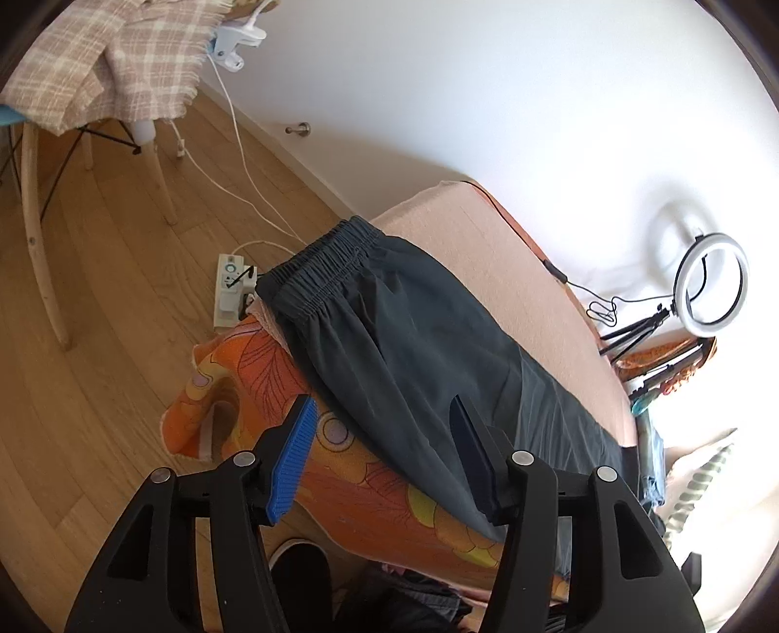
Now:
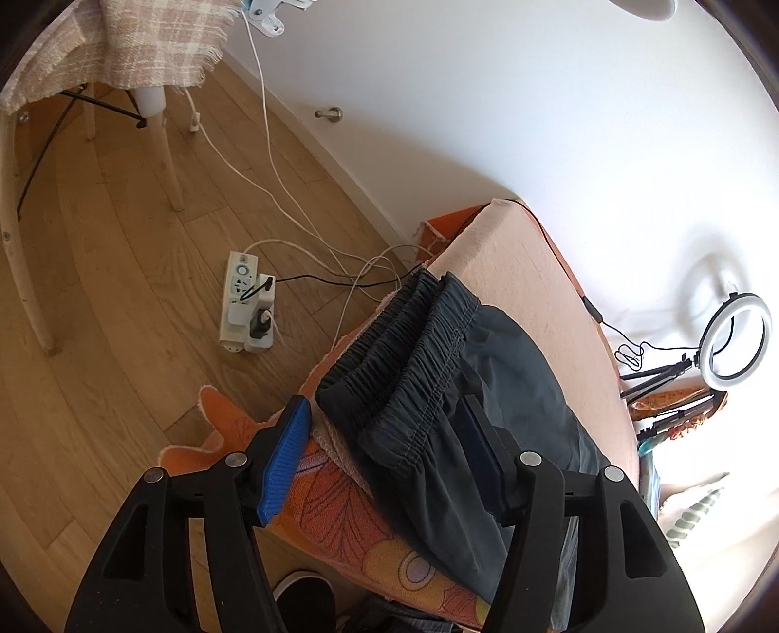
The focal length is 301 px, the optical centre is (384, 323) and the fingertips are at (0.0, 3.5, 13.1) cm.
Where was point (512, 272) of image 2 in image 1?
[446, 230]
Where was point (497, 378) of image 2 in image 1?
[407, 292]
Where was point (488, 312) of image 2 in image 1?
[391, 240]
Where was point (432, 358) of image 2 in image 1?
[331, 259]
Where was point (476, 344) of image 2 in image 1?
[378, 259]
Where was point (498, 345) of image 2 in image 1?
[399, 261]
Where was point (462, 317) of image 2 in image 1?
[363, 240]
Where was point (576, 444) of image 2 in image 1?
[517, 364]
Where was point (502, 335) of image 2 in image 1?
[404, 255]
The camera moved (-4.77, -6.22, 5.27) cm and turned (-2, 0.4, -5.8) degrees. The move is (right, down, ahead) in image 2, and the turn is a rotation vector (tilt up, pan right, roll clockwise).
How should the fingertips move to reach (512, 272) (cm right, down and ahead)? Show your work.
Same point in image 1: (446, 230)
Lens distortion: too large to triangulate
Depth ≈ 27.6 cm
Right of the camera ≈ 12.7 cm
Down from the camera ≈ -5.0 cm
Offset = (right, down, depth) - fingertips = (12.7, -5.0, 27.6) - (0.0, 3.5, 13.1) = (12.7, -8.5, 14.5) cm
Between the fingers? no
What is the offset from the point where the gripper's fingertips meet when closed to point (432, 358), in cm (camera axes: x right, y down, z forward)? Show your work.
Same point in image 1: (331, 259)
Lens distortion: small
Without the rotation = (331, 259) rotated by (2, -0.4, 5.8) degrees = (336, 243)
Parallax in y = 243 - 358 = -115 px
Pixels from centre = 243 - 323 = -80 px
Depth = (focal length * move down - pixels from centre * move ahead) / parallax = (301 * (-6.22) - (-80) * 5.27) / (-115) = (-1872.22 - (-421.6)) / (-115) = -1450.62 / (-115) = 12.6 cm
Right of the camera = (x - centre x) * depth / focal length = (432 - 384) * 12.6 / 301 = 2.0 cm
Down from the camera = (y - centre y) * depth / focal length = (358 - 323) * 12.6 / 301 = 1.5 cm
Offset = (right, down, depth) - fingertips = (2.0, 1.5, 12.6) - (0.0, 3.5, 13.1) = (2.0, -2.0, -0.5) cm
Between the fingers? no
